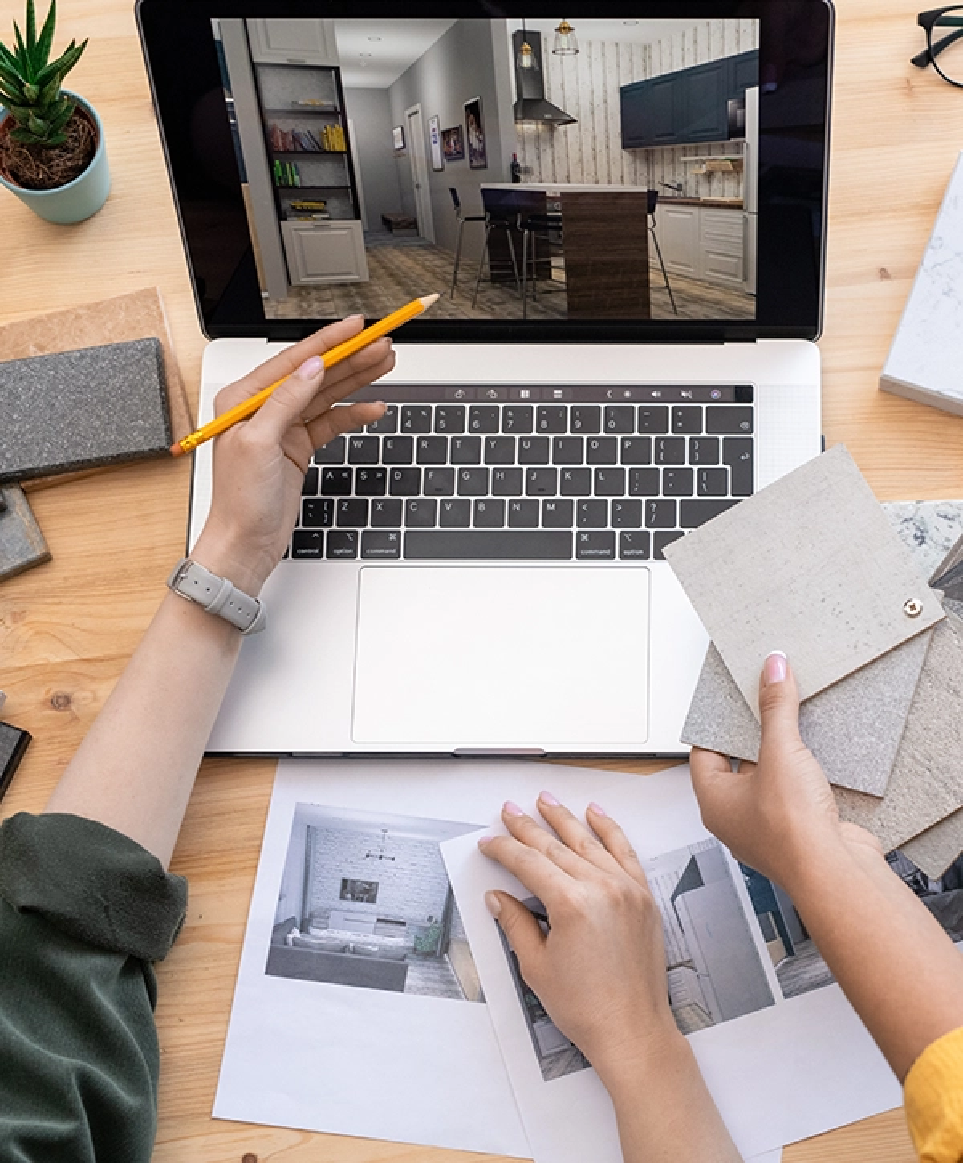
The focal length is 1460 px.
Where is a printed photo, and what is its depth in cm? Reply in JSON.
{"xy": [371, 905], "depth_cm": 80.1}
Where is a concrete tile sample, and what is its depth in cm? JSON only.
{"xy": [803, 579], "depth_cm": 74.1}
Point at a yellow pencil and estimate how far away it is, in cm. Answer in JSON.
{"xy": [328, 363], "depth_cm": 78.8}
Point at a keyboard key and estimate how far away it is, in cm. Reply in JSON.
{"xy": [488, 544], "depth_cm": 81.5}
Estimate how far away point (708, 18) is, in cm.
75.8
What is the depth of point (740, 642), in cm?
74.3
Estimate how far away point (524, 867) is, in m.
0.787
